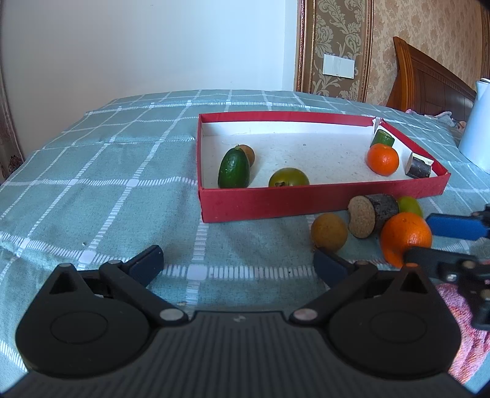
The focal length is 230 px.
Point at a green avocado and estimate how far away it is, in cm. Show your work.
Location: (234, 168)
Edges: (219, 167), (250, 167)
Apparent size = 250 - 219 = 31 px
Real size ≈ 2.8 cm
Distance = focal length · real size / apparent size = 230 · 2.8 / 31 = 20.8 cm
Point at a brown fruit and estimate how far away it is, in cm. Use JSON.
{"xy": [329, 234], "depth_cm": 14.9}
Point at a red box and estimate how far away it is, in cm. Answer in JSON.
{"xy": [276, 205], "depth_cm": 17.6}
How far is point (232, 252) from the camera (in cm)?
15.9
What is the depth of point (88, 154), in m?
0.287
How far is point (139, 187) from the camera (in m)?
0.223
